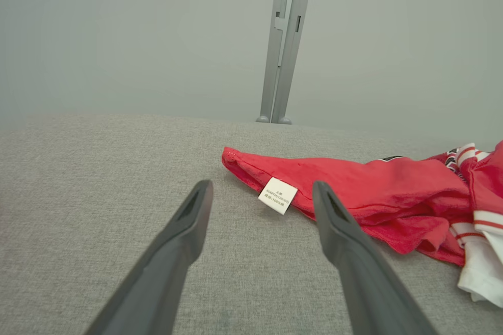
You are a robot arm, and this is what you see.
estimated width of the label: 1 in
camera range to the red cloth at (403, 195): 8 in
